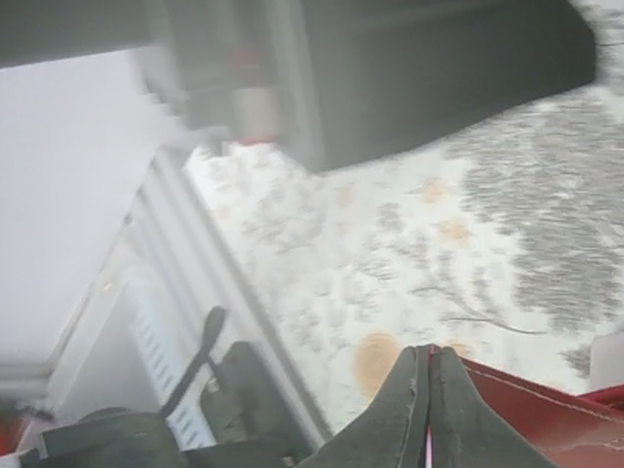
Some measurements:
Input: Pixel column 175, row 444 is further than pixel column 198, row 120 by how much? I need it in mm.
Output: 228 millimeters
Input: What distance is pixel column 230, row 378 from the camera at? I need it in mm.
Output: 473 millimeters
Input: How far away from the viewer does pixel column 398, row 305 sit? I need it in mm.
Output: 374 millimeters
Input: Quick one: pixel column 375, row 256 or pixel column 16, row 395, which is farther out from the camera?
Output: pixel column 16, row 395
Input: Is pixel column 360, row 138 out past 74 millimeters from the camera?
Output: yes
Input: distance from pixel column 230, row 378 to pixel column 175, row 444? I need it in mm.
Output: 117 millimeters
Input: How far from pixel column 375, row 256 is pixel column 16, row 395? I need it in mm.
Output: 464 millimeters
